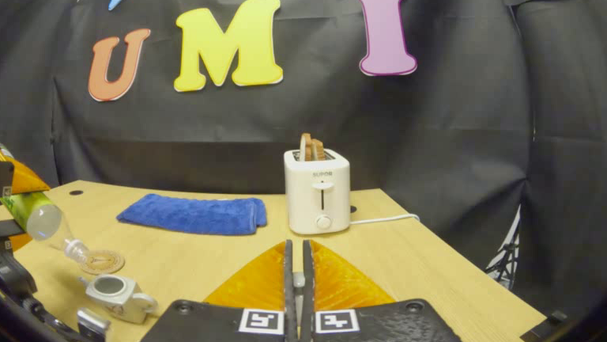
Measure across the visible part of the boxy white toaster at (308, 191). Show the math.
Real size ≈ 12.6 cm
Edge pixels: (286, 193), (349, 189)
Size in the image = √((349 - 286)² + (193 - 189)²) = 63 px
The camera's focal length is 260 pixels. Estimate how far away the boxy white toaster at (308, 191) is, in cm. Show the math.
Distance from the camera = focal length · real size / size in the image = 260 · 12.6 / 63 = 52.0 cm
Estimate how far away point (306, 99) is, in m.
0.711
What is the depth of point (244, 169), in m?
0.785
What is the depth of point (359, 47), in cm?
65.3
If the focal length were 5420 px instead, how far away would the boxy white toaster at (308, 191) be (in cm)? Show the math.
Distance from the camera = focal length · real size / size in the image = 5420 · 12.6 / 63 = 1084.0 cm
